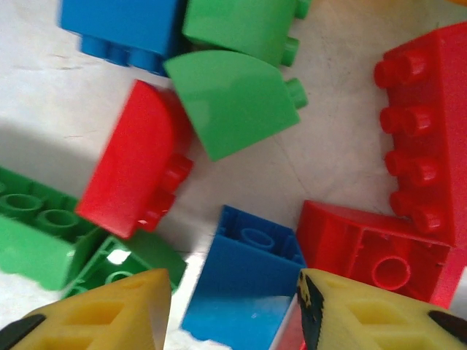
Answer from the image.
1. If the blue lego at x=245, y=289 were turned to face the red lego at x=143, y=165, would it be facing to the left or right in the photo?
left
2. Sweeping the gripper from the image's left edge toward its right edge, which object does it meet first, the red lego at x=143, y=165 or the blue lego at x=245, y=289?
the red lego
